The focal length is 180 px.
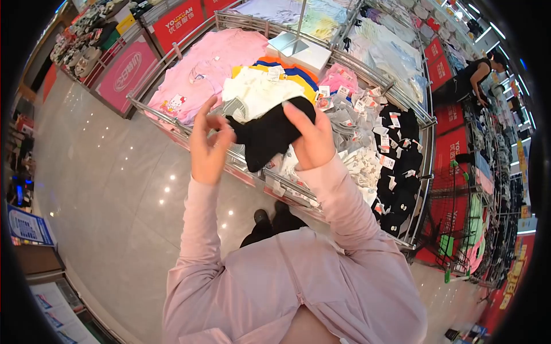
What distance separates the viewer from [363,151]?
2.220 ft

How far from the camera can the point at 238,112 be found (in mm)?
679

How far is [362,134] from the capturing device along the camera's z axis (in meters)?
0.700

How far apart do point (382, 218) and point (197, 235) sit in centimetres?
73.9

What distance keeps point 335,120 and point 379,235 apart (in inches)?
19.54

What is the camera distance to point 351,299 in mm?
183

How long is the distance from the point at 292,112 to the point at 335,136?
0.488 metres

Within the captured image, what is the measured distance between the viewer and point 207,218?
11.20 inches

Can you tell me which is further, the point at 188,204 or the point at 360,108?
the point at 360,108

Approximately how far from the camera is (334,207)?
11.04 inches

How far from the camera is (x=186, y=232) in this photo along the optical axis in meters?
0.292

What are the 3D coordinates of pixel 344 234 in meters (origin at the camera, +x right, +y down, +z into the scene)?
(0.133, 0.118, 0.305)

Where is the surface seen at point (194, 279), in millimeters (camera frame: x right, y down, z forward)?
(-148, 196, 256)

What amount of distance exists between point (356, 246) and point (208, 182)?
0.964 ft

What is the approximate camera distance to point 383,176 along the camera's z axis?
0.691m

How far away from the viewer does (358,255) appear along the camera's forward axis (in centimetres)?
28.8

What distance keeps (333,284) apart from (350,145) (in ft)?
1.956

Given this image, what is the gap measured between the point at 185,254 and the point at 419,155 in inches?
43.41

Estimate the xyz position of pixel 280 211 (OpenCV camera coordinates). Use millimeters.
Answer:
(42, 300, 1372)
